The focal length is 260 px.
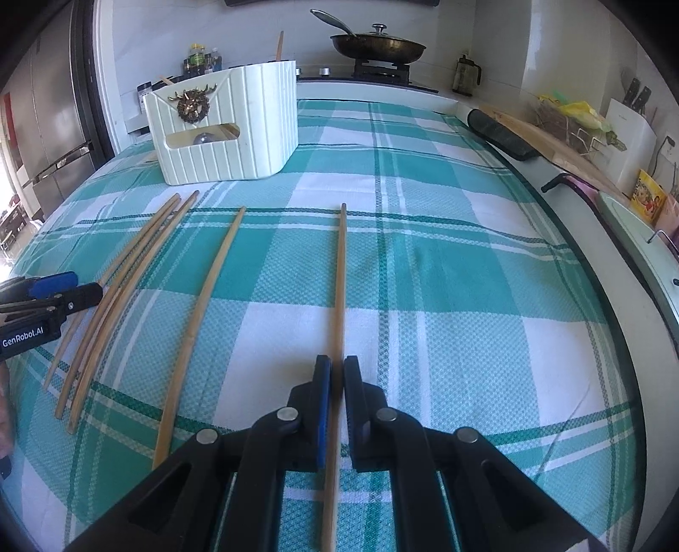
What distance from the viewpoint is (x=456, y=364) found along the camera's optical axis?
12.9 cm

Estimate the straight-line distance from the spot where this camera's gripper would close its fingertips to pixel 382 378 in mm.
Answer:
24

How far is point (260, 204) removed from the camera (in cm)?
21.7

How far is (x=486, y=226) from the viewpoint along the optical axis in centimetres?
20.8

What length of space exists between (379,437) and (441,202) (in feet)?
0.745

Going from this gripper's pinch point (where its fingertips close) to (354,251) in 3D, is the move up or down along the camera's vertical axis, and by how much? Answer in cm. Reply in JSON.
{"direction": "up", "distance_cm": 6.6}

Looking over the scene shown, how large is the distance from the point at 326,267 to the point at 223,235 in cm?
9.0

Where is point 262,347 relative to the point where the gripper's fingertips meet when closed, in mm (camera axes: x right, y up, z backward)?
(-40, 8, -4)

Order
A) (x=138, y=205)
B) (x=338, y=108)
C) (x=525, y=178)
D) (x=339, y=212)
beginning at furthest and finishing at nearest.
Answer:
(x=338, y=108) > (x=525, y=178) > (x=138, y=205) > (x=339, y=212)

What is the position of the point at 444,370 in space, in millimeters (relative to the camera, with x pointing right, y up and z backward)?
(59, -41, -127)

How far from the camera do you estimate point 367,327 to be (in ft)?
0.470

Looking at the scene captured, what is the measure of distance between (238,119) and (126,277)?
173 millimetres

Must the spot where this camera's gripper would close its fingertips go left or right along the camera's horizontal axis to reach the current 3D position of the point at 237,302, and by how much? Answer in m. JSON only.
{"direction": "left", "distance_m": 0.061}

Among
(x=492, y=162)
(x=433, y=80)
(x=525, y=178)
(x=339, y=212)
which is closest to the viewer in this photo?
(x=339, y=212)

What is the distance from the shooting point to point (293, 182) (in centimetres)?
24.4

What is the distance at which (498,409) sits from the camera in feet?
0.361

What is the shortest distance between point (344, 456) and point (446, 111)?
734 mm

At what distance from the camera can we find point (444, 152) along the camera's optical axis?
1.075 ft

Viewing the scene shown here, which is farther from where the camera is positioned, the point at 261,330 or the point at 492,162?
the point at 492,162

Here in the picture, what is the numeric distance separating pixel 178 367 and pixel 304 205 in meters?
0.162

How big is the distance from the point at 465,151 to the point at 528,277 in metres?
0.285

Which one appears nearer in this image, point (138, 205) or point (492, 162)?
point (138, 205)

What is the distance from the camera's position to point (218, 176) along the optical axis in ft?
0.803

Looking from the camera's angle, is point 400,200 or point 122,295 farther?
point 400,200

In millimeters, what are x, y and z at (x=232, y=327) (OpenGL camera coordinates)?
(-59, -19, -140)

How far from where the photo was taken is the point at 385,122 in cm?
41.6

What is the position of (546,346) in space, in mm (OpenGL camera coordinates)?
(143, -36, -131)
